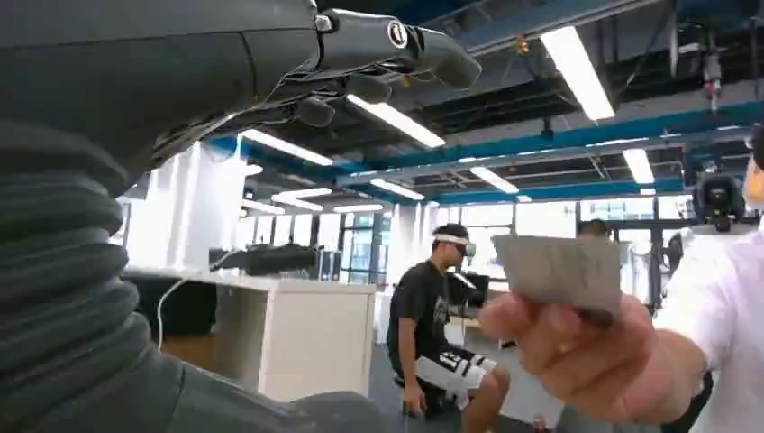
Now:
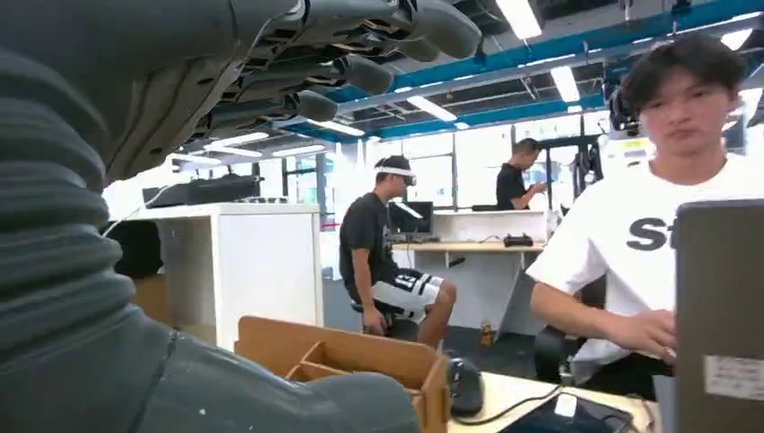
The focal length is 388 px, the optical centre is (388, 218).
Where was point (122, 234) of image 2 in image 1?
[183, 291]
